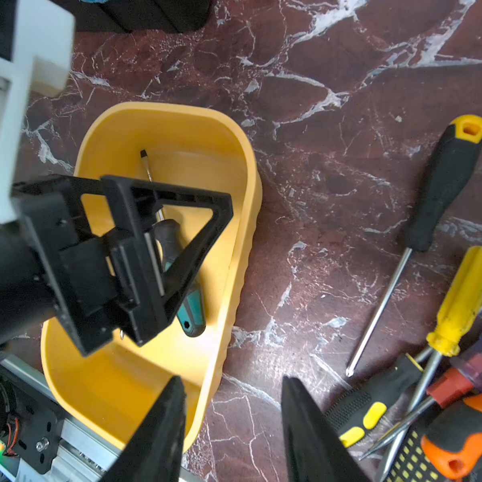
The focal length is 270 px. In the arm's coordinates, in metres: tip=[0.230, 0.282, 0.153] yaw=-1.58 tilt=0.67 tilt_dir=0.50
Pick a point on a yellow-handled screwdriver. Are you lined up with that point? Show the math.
Yellow-handled screwdriver: pixel (474, 278)
Spot straight below the gripper: (293, 320)
Offset right in the picture: about 0.117 m
Offset up in the picture: about 0.035 m
Picture right, in the arm's axes = (cos(yaw), sin(yaw)) = (cos(-1.58), sin(-1.58)) = (-0.009, -1.000)
Picture up, in the arm's axes = (-sin(yaw), cos(yaw)) = (1.000, -0.009)
Move = offset right * picture right + offset up * picture up = 0.117 * (-0.009, -1.000) + 0.035 * (1.000, -0.009) = (0.034, -0.117) m
New position = tip + move = (0.230, 0.282) + (0.034, -0.117) = (0.264, 0.165) m
Length of the move = sqrt(0.034^2 + (-0.117)^2) = 0.122 m
Lined up (within 0.02 m)? 0.122 >= 0.02, so no
